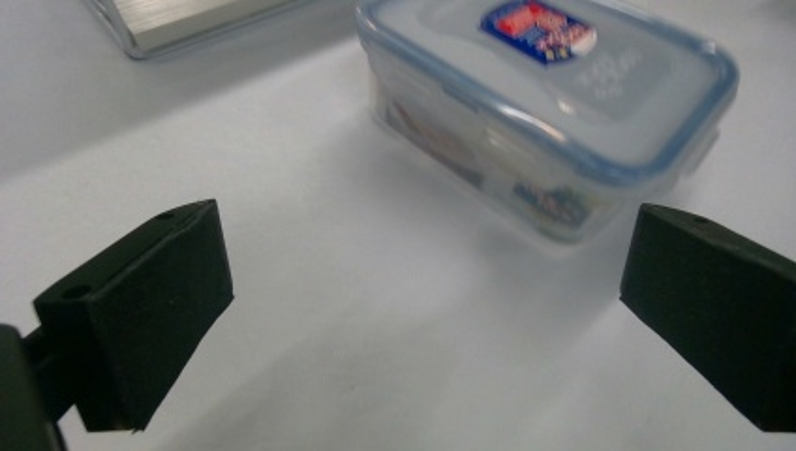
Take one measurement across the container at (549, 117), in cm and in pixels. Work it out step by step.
True size: about 12.8 cm
Opposite edges: (382, 124), (718, 124)
Apparent size = 718 - 382 = 336 px
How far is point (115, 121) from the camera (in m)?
0.179
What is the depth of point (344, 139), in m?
0.183
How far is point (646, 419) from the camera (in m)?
0.124
